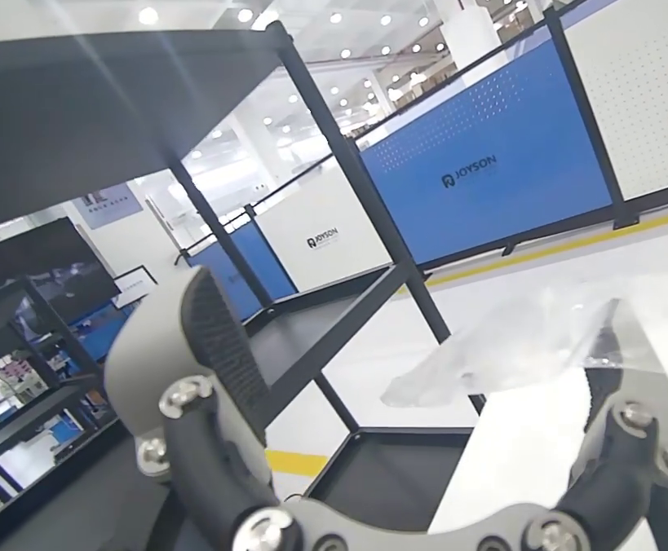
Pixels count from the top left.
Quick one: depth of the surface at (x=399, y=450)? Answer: 0.75 m
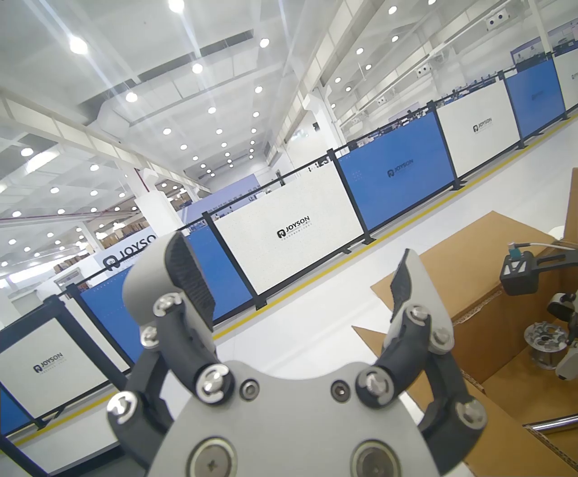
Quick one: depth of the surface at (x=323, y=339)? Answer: 1.53 m
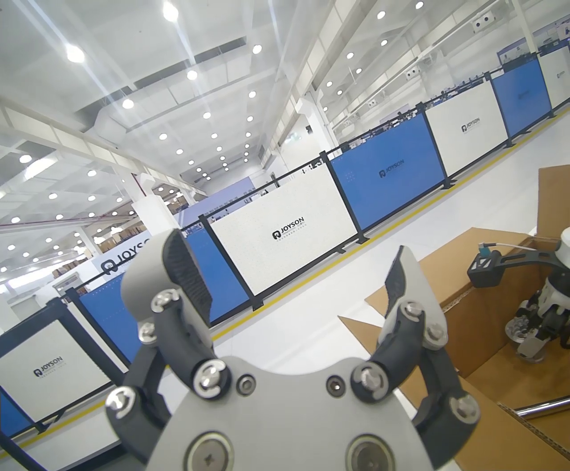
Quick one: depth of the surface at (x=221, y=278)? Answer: 2.34 m
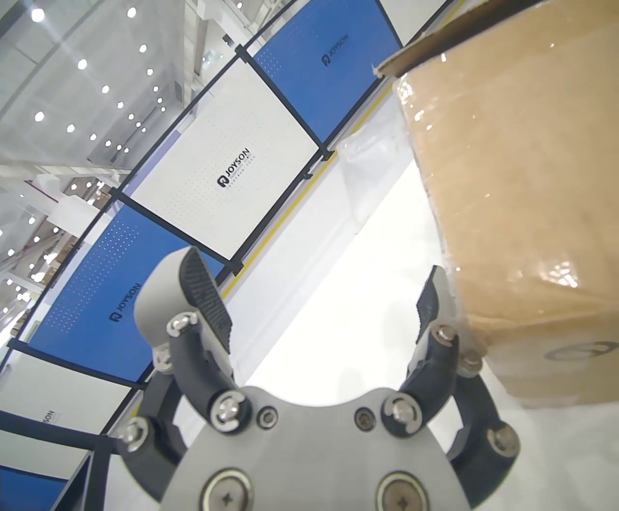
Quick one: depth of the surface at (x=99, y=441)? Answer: 0.35 m
